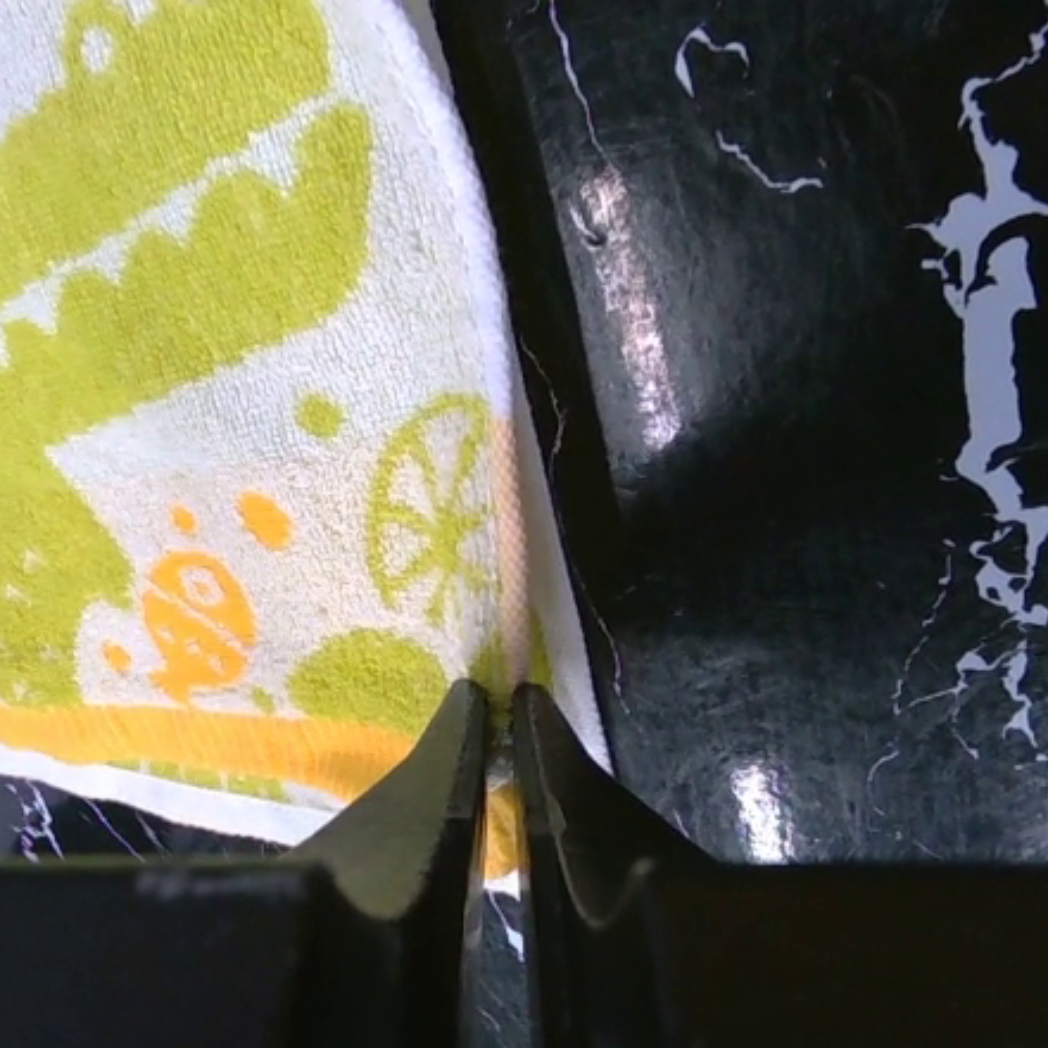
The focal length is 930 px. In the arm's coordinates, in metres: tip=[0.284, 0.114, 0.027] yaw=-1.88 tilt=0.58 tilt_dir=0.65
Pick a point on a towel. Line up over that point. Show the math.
Towel: pixel (134, 440)
Going straight down, the gripper lands at: (531, 664)
Error right in the image: about -0.083 m
Error up in the image: about 0.025 m
Image right, in the arm's axes = (cos(yaw), sin(yaw)) = (cos(-1.88), sin(-1.88)) = (-0.304, -0.953)
Image up, in the arm's axes = (-sin(yaw), cos(yaw)) = (0.953, -0.304)
Move = error right * image right + error up * image up = -0.083 * (-0.304, -0.953) + 0.025 * (0.953, -0.304) = (0.049, 0.071) m
Goal = tip + move = (0.284, 0.114) + (0.049, 0.071) = (0.333, 0.185) m
Distance to move = sqrt(0.049^2 + 0.071^2) = 0.086 m
Already lined up (within 0.02 m)? 0.086 >= 0.02, so no
